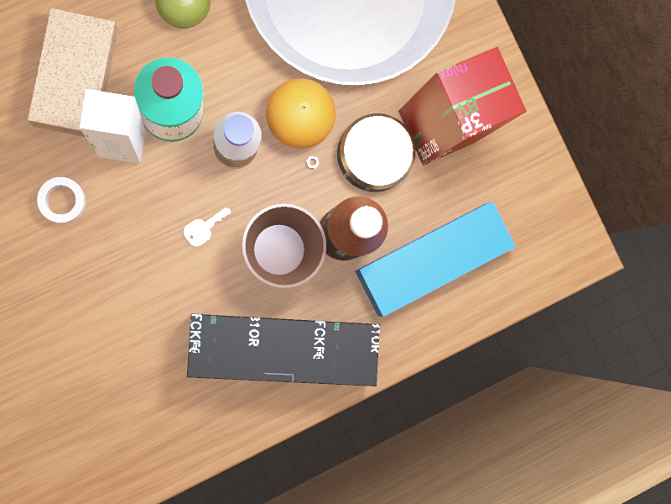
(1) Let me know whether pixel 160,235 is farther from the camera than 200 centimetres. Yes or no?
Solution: No.
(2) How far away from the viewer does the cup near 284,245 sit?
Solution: 113.9 centimetres.
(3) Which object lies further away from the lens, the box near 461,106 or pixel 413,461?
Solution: Pixel 413,461.
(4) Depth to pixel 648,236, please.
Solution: 184.3 centimetres.
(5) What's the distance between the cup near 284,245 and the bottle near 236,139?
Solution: 16.1 centimetres.
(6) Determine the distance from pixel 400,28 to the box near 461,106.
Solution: 22.9 centimetres.
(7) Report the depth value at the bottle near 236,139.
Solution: 102.5 centimetres.
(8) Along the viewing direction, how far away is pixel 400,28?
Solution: 117.0 centimetres.
